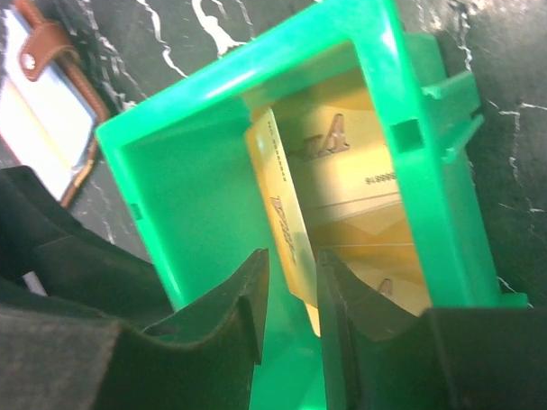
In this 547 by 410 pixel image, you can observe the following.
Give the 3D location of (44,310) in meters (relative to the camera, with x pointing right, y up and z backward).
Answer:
(-0.078, -0.036, -0.137)

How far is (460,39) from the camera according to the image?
0.14m

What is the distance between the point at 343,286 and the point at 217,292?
3.2 centimetres

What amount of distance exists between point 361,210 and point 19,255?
0.16m

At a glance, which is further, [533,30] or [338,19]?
[533,30]

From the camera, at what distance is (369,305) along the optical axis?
3.37 inches

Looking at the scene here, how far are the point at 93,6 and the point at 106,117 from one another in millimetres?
68

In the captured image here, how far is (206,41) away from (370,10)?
5.80 inches

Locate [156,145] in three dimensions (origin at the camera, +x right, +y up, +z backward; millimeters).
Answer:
(-44, 23, -152)

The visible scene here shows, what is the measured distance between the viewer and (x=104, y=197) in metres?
0.32

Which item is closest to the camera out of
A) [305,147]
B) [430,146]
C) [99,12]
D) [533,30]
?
[430,146]

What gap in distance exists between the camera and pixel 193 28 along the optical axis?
8.26 inches

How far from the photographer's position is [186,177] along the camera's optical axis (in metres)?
0.16

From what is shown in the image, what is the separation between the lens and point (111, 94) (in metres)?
0.27

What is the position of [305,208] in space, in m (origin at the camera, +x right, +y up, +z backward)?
(0.015, -0.002, -0.178)

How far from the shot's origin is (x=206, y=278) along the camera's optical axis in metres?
0.16

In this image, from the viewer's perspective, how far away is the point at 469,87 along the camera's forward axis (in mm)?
127

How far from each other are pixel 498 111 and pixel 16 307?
0.599 ft

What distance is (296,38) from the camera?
9.2cm

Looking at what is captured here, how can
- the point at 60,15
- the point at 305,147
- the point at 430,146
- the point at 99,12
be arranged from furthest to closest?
1. the point at 60,15
2. the point at 99,12
3. the point at 305,147
4. the point at 430,146

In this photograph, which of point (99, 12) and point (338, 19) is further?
point (99, 12)

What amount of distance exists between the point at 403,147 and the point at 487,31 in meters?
0.09

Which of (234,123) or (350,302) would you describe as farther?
(234,123)
